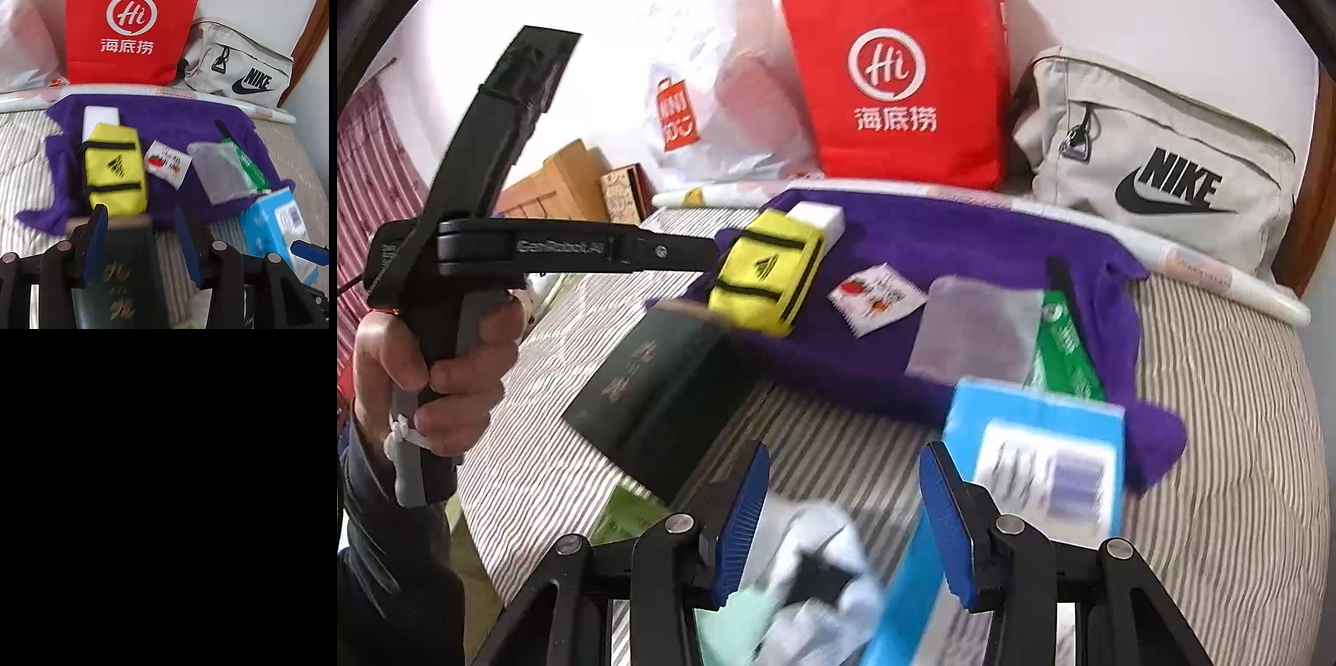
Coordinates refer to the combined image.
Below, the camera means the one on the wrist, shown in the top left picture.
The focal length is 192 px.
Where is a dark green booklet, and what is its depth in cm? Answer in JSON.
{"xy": [126, 281], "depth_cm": 13.0}
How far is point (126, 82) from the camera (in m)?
0.37
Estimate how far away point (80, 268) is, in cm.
6.5
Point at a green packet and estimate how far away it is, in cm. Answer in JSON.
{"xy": [251, 165], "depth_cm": 29.8}
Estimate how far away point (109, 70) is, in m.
0.34
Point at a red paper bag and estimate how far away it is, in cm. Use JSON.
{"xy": [129, 22], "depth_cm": 26.7}
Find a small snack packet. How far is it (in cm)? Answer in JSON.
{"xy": [166, 167], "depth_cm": 26.3}
